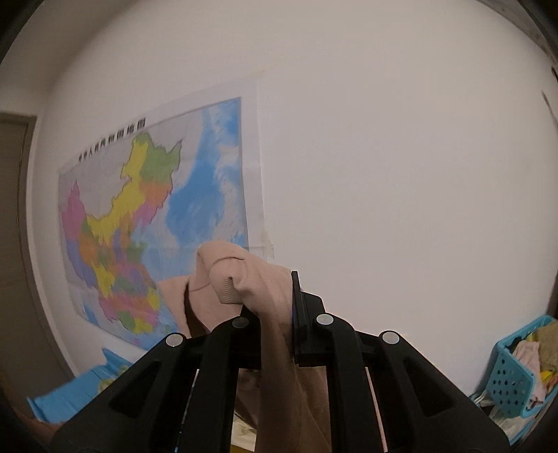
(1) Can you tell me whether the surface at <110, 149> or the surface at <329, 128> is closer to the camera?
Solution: surface at <329, 128>
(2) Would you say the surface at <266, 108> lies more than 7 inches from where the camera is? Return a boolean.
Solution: true
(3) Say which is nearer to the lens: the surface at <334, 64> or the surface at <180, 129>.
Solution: surface at <334, 64>
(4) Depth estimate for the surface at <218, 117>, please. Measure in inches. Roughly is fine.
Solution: 15
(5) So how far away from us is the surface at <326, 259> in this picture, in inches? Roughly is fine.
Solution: 14
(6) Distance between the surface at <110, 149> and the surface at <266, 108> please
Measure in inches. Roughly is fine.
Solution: 19
